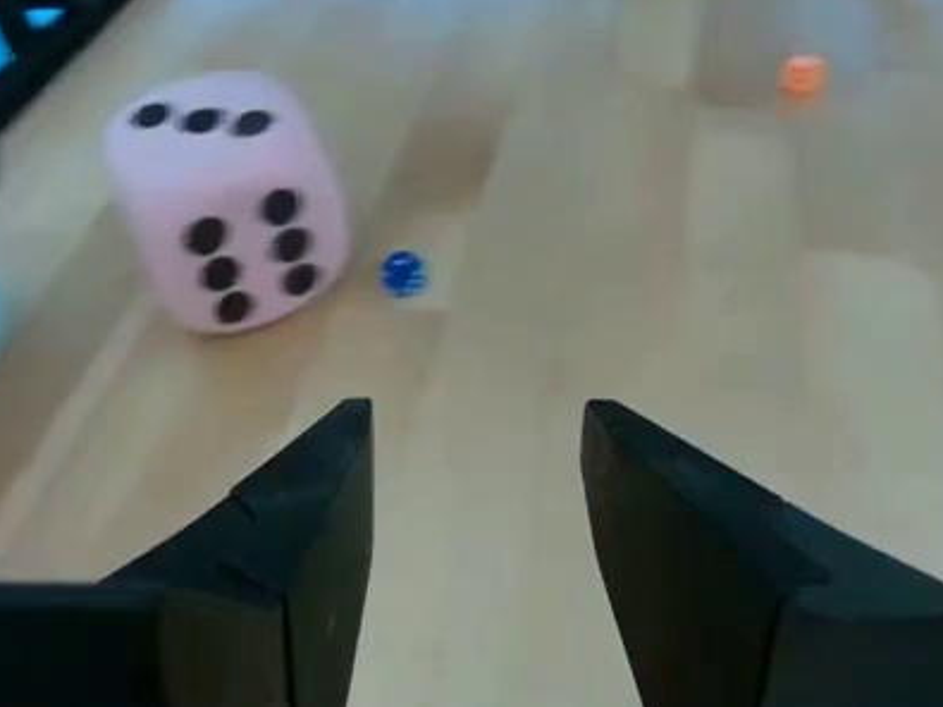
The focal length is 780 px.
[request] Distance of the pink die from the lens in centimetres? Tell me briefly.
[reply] It's 27.7 centimeters away.
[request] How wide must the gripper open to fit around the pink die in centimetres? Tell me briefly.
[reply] That'd be about 7.7 centimeters.
